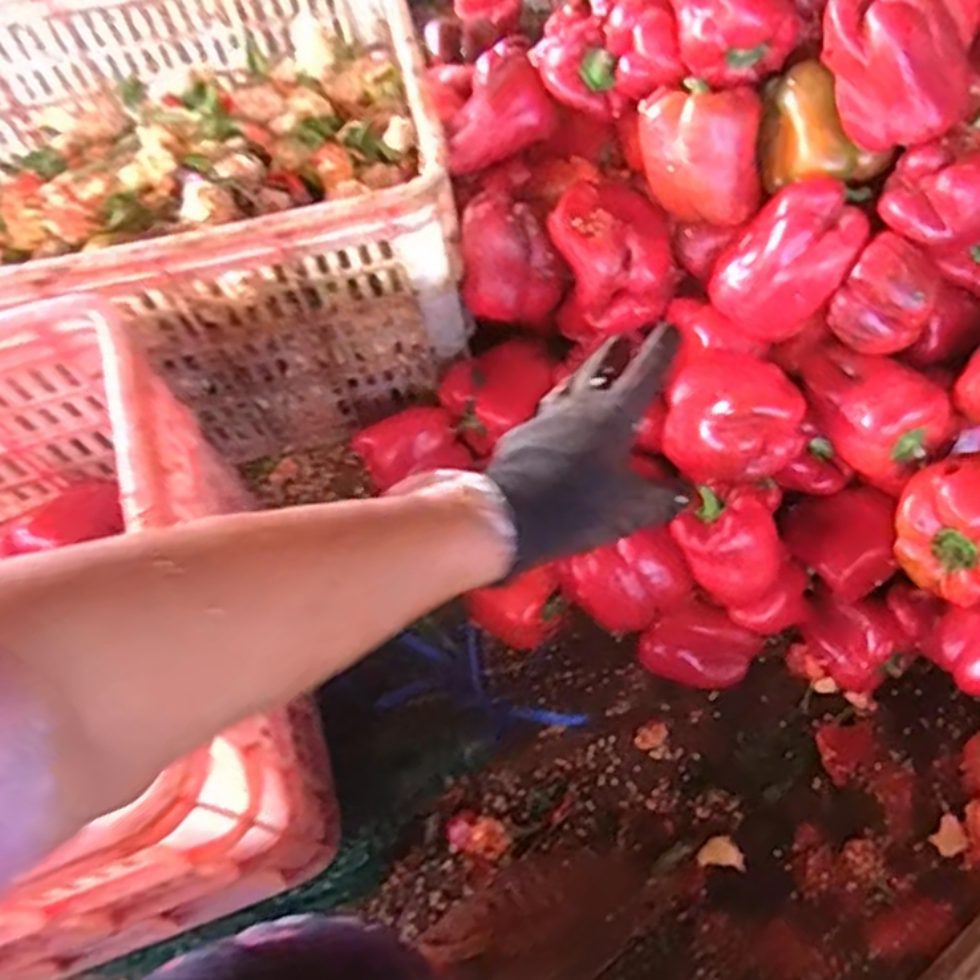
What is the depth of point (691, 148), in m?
0.626
